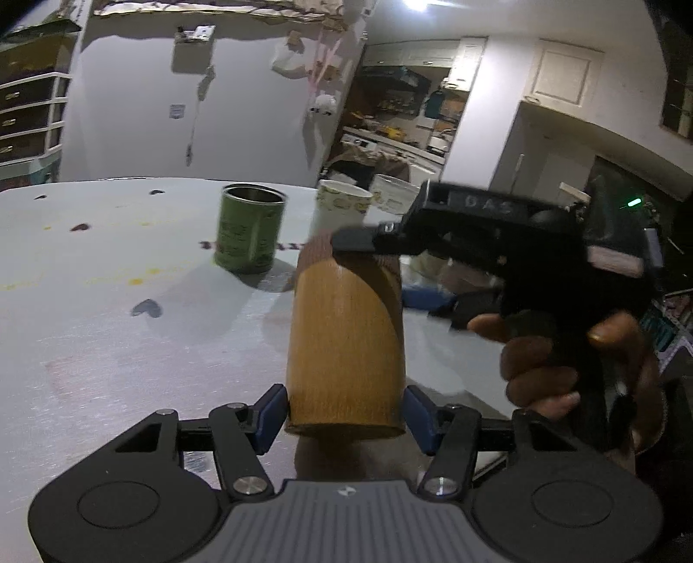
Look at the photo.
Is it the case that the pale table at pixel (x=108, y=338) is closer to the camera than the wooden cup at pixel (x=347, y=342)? Nope
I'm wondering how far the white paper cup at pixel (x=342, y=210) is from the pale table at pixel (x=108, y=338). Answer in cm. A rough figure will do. 27 centimeters
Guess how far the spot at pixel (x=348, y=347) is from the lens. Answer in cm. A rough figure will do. 14 centimeters
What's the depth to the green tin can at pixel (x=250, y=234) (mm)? 312 millimeters
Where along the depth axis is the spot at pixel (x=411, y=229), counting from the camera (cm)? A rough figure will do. 15 centimeters
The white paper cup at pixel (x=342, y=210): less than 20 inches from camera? Yep
